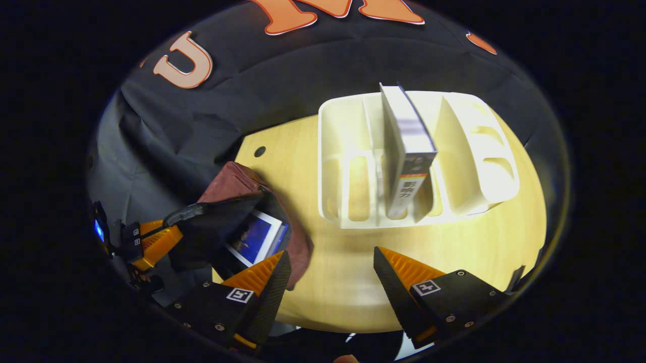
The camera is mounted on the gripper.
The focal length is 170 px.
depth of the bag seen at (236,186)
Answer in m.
That's 0.382 metres.

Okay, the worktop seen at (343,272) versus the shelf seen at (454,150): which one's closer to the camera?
Looks like the shelf.

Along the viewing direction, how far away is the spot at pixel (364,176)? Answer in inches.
Depth: 14.9 inches.

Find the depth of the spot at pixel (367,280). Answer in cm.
I'd estimate 27.3 centimetres.

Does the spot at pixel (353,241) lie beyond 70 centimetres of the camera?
No

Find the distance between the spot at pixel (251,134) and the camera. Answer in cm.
About 65.7 centimetres.

